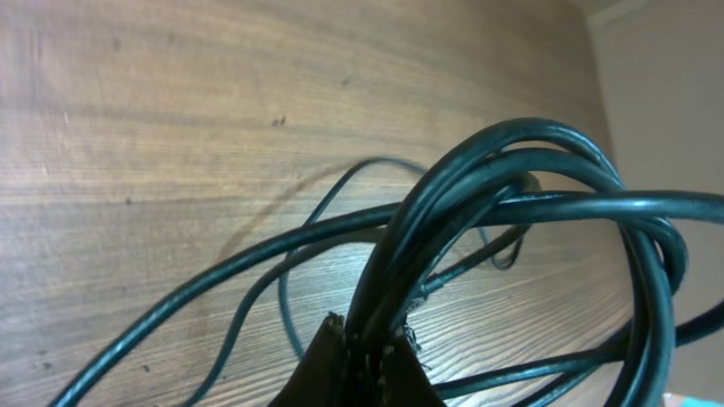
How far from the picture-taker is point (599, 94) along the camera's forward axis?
2.520ft

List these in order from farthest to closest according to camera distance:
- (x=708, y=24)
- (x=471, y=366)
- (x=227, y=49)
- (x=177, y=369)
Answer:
(x=708, y=24) → (x=471, y=366) → (x=227, y=49) → (x=177, y=369)

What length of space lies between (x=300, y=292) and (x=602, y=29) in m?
0.87

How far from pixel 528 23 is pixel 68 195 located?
670 mm

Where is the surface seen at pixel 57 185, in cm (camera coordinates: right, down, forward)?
(-17.2, -1.0, 20.8)

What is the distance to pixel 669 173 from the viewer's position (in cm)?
70.1

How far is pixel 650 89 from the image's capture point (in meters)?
0.72

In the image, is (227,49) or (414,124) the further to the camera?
(414,124)

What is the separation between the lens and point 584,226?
24.51 inches

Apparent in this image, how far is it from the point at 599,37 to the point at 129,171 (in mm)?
924

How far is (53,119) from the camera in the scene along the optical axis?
21.1 cm

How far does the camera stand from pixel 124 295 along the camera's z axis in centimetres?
21.9

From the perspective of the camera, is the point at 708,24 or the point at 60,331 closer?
the point at 60,331

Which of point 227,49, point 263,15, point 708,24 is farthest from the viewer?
point 708,24

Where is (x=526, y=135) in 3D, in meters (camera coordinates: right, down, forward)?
(0.041, -0.017, 0.093)

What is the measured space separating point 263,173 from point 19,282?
0.15 meters

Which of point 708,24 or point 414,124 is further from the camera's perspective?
point 708,24

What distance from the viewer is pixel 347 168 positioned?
335 millimetres

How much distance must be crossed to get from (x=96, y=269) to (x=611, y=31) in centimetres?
96.3

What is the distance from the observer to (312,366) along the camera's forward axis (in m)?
0.07

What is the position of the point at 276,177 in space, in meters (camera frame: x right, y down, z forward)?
(-0.067, -0.021, 0.291)

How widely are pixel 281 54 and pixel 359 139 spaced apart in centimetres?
10.1

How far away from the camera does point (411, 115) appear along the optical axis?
1.310ft
